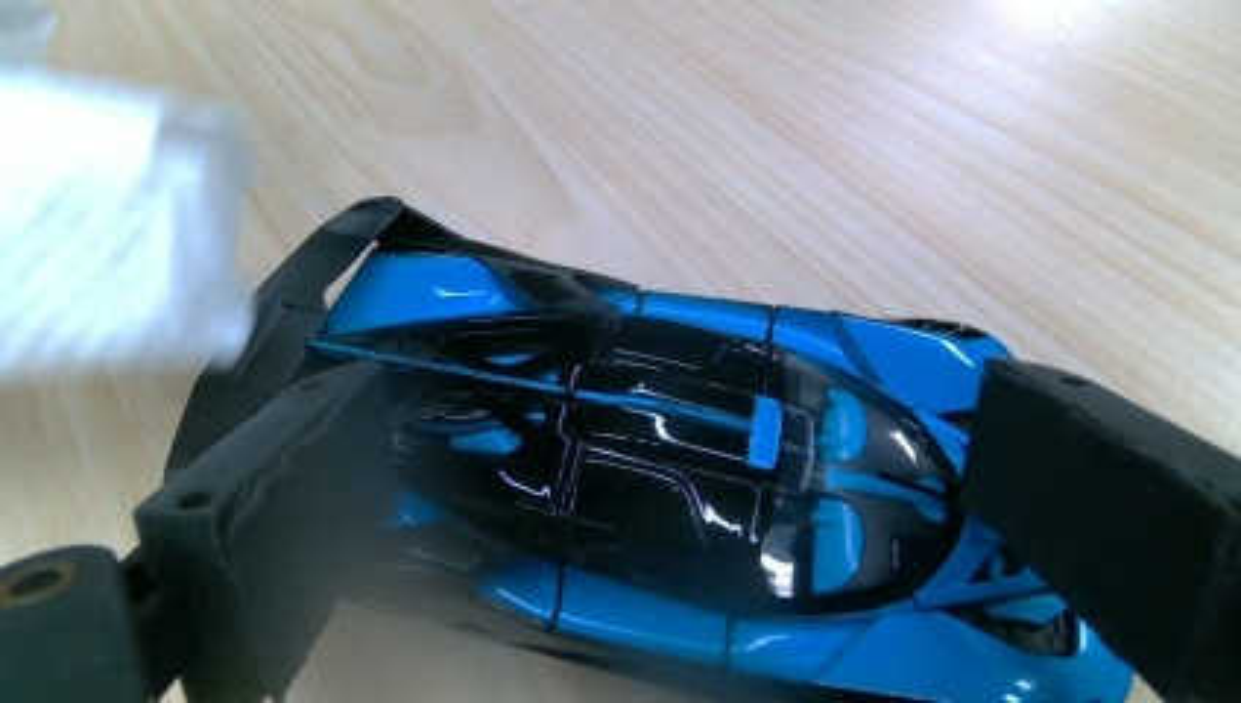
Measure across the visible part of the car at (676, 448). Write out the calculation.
Physical size ~ 6.1 cm
Edge pixels: (630, 661), (709, 300)
Apparent size = sqrt((709 - 630)**2 + (661 - 300)**2) = 370 px
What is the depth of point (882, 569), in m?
0.089
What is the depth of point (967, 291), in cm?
14.7
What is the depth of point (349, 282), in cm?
11.4
